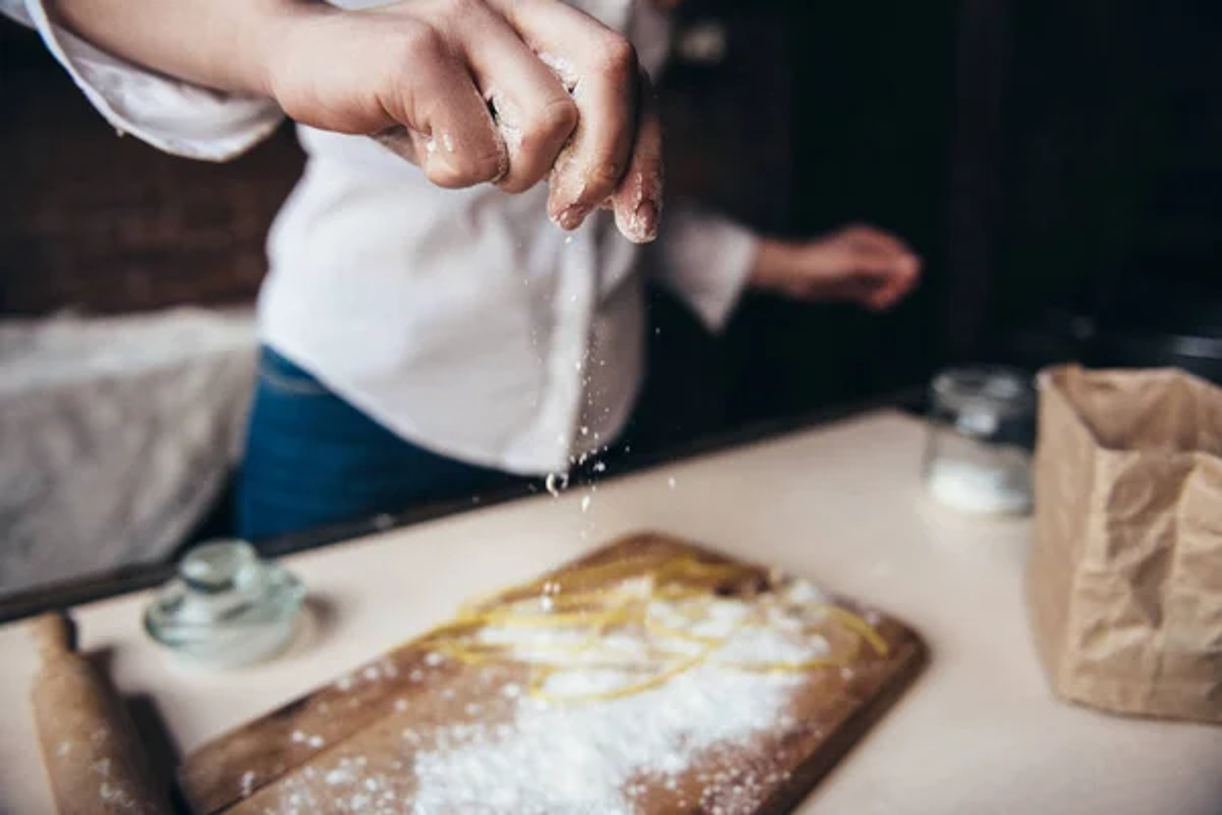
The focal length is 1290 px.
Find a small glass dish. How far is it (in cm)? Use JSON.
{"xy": [225, 608], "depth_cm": 75.2}
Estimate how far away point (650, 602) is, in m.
0.812
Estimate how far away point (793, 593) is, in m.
0.817
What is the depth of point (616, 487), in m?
0.985
